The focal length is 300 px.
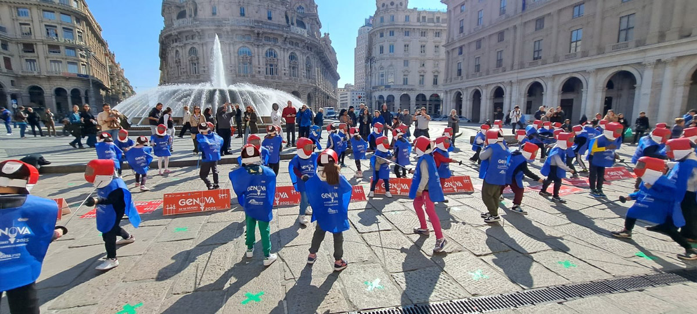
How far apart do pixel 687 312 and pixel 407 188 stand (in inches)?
171

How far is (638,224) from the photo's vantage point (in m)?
4.86

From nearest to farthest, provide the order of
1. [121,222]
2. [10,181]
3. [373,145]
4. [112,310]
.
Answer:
[10,181]
[112,310]
[121,222]
[373,145]

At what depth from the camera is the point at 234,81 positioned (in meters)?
48.1

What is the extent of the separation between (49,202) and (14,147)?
14155 millimetres

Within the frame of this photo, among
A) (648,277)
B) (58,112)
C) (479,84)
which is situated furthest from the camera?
(58,112)

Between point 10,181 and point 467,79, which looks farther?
point 467,79

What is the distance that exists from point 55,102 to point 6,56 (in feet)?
24.5

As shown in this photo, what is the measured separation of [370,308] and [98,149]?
6689 mm

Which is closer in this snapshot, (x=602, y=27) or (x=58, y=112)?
(x=602, y=27)

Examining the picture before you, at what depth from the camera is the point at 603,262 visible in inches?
145

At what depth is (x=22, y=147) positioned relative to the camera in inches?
459

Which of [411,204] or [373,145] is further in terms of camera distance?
[373,145]

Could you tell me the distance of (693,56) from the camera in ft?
57.9

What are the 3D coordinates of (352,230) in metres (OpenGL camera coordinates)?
(0.06, -1.16, -4.68)

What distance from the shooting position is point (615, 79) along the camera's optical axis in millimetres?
24359

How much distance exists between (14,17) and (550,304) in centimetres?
6615

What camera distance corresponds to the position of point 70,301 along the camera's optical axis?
2.91m

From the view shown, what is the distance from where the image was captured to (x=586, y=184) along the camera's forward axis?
24.4ft

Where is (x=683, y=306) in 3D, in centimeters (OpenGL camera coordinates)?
(317, -142, -281)

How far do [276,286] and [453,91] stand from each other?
39.6 meters

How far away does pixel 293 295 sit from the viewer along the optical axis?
3.04 m

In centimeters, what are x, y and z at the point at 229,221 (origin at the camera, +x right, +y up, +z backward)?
(-202, -109, -506)
